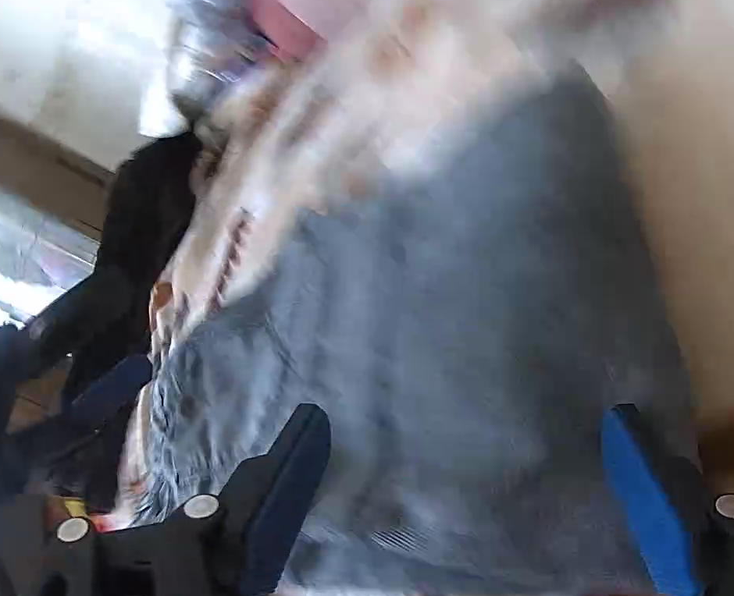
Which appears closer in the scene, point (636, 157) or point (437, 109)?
point (636, 157)

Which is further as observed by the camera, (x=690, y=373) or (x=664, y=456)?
(x=690, y=373)

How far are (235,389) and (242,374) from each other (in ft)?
0.04

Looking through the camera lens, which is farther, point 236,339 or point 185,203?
point 185,203

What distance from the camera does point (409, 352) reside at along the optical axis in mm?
186

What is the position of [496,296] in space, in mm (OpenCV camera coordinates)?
(43, 0, 158)

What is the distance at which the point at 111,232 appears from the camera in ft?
2.40

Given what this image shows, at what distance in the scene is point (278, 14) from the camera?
687 millimetres

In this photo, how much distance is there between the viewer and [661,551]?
2.59 inches

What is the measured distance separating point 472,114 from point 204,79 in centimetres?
73.7

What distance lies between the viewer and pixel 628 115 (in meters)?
0.16

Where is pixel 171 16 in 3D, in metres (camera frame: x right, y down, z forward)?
(-0.437, -0.565, 0.815)

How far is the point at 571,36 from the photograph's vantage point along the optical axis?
21.0 centimetres

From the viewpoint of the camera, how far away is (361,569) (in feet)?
0.55

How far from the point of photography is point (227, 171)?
2.193ft

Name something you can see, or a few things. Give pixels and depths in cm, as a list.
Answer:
- pants (453,295): 17.8 cm

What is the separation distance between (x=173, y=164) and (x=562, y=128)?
890mm

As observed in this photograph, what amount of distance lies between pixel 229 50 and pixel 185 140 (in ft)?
0.76
